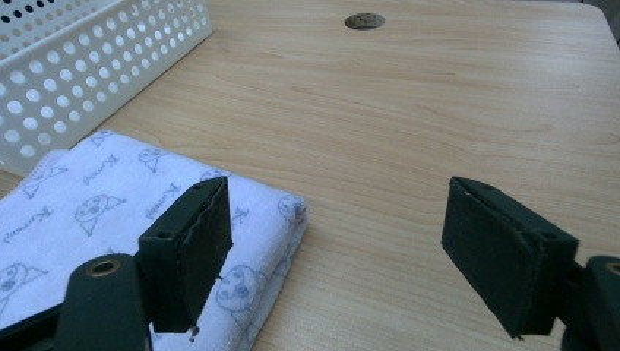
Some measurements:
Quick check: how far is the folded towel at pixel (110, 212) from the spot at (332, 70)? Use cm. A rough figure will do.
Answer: around 23 cm
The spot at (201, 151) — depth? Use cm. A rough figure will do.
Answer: around 26 cm
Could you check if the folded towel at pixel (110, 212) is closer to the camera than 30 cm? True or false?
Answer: true
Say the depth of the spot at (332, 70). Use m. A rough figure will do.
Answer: around 0.31 m
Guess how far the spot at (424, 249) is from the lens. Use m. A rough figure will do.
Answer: around 0.18 m
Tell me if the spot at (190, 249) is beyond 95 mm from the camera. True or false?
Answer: false
